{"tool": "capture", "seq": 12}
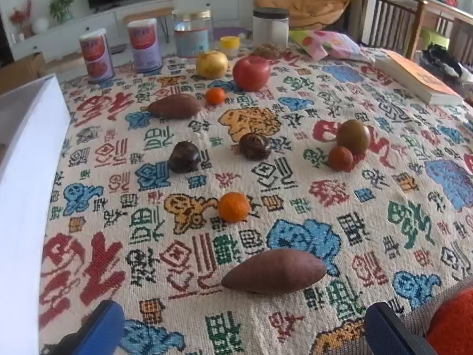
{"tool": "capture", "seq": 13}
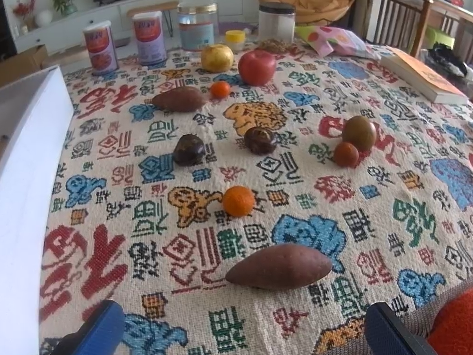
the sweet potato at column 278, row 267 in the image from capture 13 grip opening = 38 mm
